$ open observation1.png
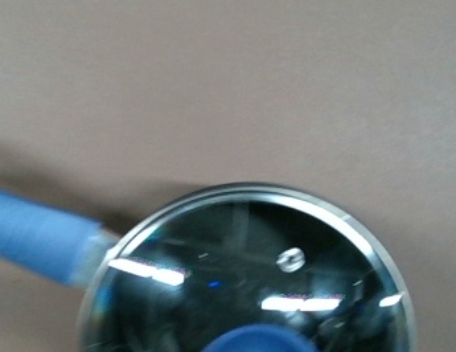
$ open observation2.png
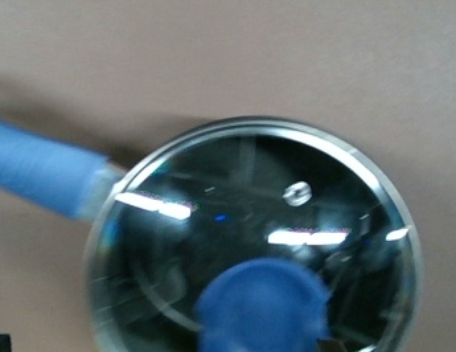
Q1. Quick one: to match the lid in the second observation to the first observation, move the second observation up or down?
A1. Down.

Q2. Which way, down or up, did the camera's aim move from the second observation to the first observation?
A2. Up.

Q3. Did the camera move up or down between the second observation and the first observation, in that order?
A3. Up.

